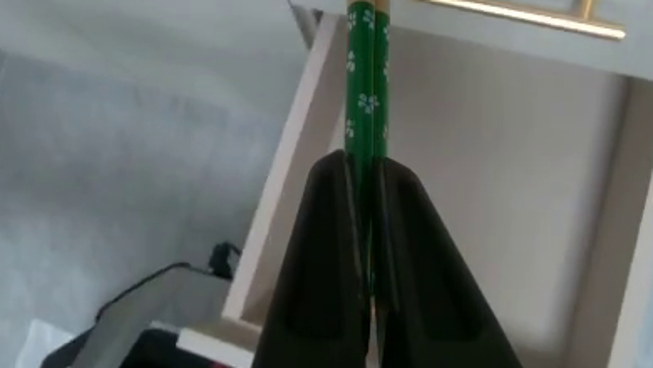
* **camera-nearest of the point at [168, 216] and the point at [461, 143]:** The point at [461, 143].
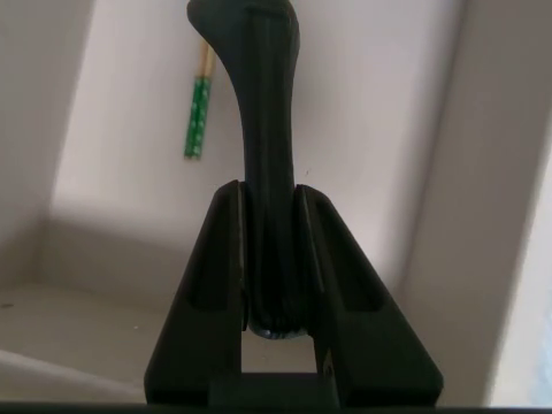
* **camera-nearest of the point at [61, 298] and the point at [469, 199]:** The point at [469, 199].
